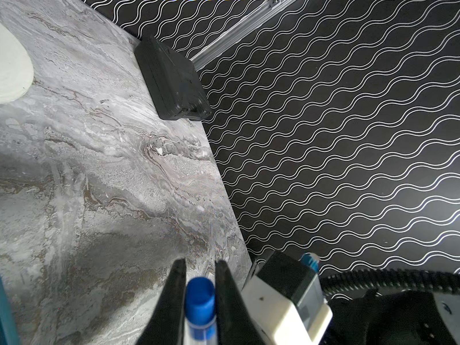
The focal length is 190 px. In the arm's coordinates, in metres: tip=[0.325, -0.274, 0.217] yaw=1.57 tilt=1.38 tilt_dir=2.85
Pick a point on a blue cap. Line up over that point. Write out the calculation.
Blue cap: pixel (199, 294)
Where the gripper would land: (19, 311)
Gap right in the picture ≈ -0.018 m (measured parallel to the ground, though from here the point appears right of the landing spot)
Gap up in the picture ≈ -0.013 m (measured parallel to the ground, though from here the point appears above the landing spot)
Picture right, in the arm's axes = (cos(yaw), sin(yaw)) = (cos(1.57), sin(1.57)) = (0.001, 1.000)
Picture up, in the arm's axes = (-sin(yaw), cos(yaw)) = (-1.000, 0.001)
Move = gap right × picture right + gap up × picture up = -0.018 × (0.001, 1.000) + (-0.013) × (-1.000, 0.001) = (0.013, -0.018) m
New position = tip + move = (0.325, -0.274) + (0.013, -0.018) = (0.338, -0.292) m
Length of the move = √(0.013² + (-0.018)²) = 0.022 m
Lined up to begin with (within 0.02 m)? 0.022 ≥ 0.02, so no
